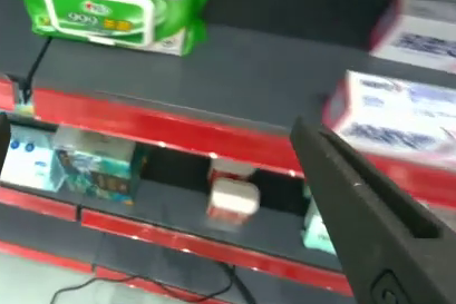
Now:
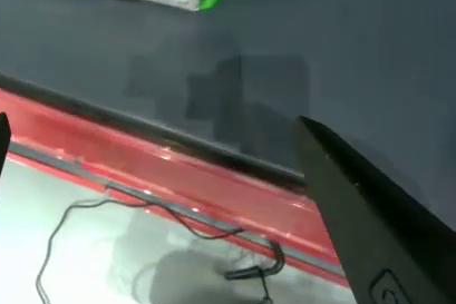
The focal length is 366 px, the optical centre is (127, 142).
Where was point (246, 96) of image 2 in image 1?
[212, 89]
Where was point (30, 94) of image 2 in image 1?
[99, 96]
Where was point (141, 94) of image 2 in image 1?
[159, 92]
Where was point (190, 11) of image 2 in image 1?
[177, 56]
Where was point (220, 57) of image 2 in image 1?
[196, 74]
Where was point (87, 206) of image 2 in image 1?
[74, 288]
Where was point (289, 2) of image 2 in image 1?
[224, 50]
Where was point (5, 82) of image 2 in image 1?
[84, 92]
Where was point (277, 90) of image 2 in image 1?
[226, 86]
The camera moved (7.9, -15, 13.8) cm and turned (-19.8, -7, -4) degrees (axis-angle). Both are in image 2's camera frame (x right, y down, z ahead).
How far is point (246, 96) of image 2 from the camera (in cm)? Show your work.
Same point in image 1: (212, 89)
Lens distortion: small
Corrected for the turn = (212, 89) rotated by (19.8, 7, 4) degrees = (284, -49)
Parallax in y = -49 − 96 = -145 px
Pixels from centre = -49 − 142 = -191 px
Depth = (focal length × move down − pixels from centre × move ahead) ÷ parallax = (366 × (-15) − (-191) × 13.8) ÷ (-145) = (-5490 − (-2635.8)) ÷ (-145) = -2854.2 ÷ (-145) = 19.7 cm
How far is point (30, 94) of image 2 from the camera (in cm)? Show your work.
Same point in image 1: (99, 96)
Lens distortion: small
Corrected for the turn = (99, 96) rotated by (19.8, 7, 4) degrees = (152, -45)
Parallax in y = -45 − 94 = -139 px
Pixels from centre = -45 − 142 = -187 px
Depth = (focal length × move down − pixels from centre × move ahead) ÷ parallax = (366 × (-15) − (-187) × 13.8) ÷ (-139) = (-5490 − (-2580.6)) ÷ (-139) = -2909.4 ÷ (-139) = 20.9 cm
